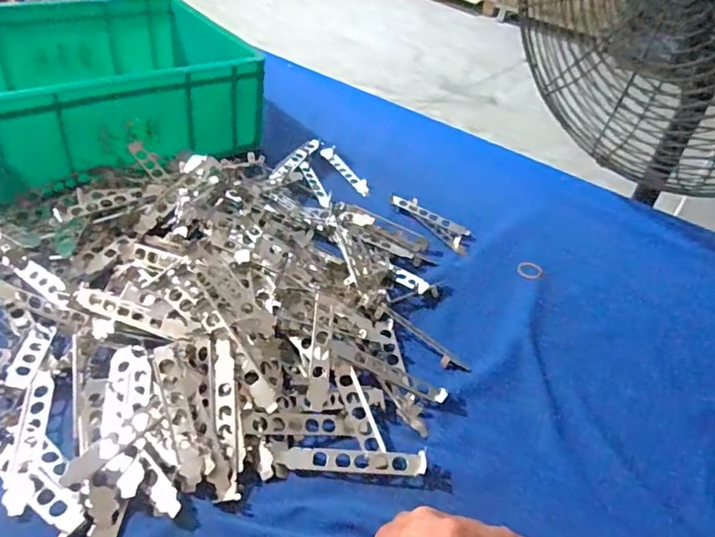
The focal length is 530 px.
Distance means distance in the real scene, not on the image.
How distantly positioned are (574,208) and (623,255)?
13.8cm

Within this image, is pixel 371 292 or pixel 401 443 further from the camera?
pixel 371 292

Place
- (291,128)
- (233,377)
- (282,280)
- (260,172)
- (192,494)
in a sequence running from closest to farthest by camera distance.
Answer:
(192,494)
(233,377)
(282,280)
(260,172)
(291,128)

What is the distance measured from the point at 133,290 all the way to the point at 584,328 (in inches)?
19.10

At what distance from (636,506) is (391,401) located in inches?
8.89

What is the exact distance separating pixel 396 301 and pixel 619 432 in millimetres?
260

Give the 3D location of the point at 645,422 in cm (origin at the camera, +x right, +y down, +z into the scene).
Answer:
(28.3, 15.1, 51.7)

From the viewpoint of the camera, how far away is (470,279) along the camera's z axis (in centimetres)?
65.1

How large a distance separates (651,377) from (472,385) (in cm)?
19.4

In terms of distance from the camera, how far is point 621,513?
1.454 ft

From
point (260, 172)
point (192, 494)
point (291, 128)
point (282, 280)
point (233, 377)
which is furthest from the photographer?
point (291, 128)

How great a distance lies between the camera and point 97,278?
55.8 cm

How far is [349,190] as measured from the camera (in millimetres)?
779

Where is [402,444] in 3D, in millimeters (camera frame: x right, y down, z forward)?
(40, 156, 466)

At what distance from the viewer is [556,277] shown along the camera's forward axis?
2.206 ft

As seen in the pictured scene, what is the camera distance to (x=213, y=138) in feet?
2.557

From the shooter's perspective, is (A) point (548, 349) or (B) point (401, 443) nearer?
(B) point (401, 443)

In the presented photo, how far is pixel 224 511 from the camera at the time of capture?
0.404 meters

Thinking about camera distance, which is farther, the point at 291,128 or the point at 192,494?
the point at 291,128

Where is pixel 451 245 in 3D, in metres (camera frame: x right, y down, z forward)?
(0.126, -0.030, 0.705)

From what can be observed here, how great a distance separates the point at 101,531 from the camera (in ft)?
1.244

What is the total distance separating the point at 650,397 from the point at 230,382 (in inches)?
16.50

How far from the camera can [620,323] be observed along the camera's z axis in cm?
60.3
